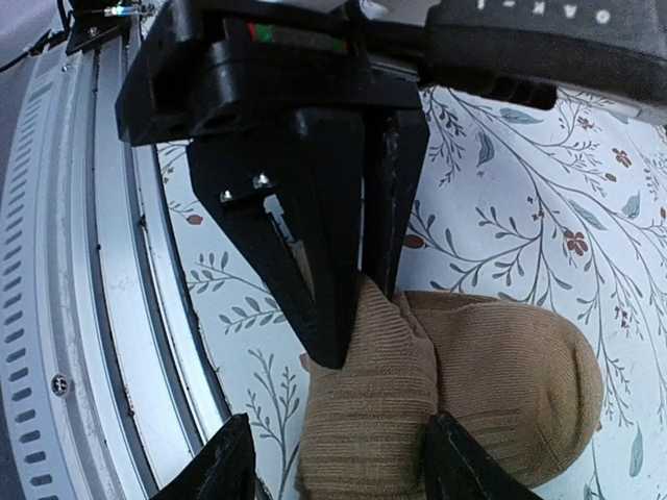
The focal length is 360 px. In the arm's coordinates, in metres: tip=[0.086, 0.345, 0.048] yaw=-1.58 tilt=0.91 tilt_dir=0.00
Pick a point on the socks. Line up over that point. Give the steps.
Socks: at (364, 416)
Going straight down, the gripper lands at: (340, 428)
Gap right in the picture ≈ 0.007 m
Gap up in the picture ≈ 0.004 m
Picture right, in the arm's axes = (cos(yaw), sin(yaw)) = (cos(-1.58), sin(-1.58)) = (-0.009, -1.000)
Picture up, in the arm's axes = (-sin(yaw), cos(yaw)) = (1.000, -0.009)
Move = gap right · picture right + gap up · picture up = 0.007 · (-0.009, -1.000) + 0.004 · (1.000, -0.009) = (0.004, -0.007) m
Target = tip + move = (0.086, 0.345) + (0.004, -0.007) = (0.090, 0.338) m
Distance to move = √(0.004² + (-0.007)²) = 0.008 m
Lined up to begin with (within 0.02 m)? 0.008 < 0.02, so yes
